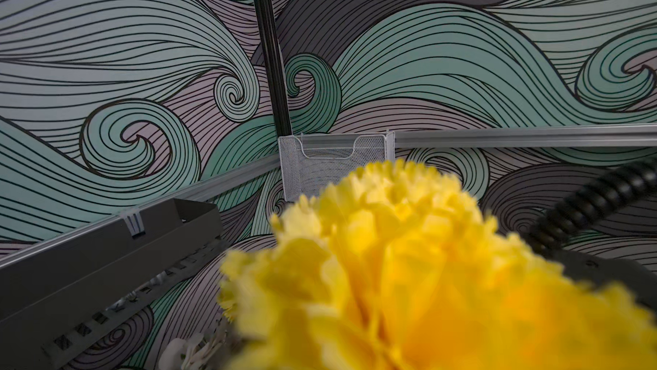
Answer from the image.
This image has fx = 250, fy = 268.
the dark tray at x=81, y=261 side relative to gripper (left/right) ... left
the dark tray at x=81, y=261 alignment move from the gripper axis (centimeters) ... left: 31.3 / down: 13.3
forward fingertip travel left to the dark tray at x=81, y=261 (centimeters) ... 16.9
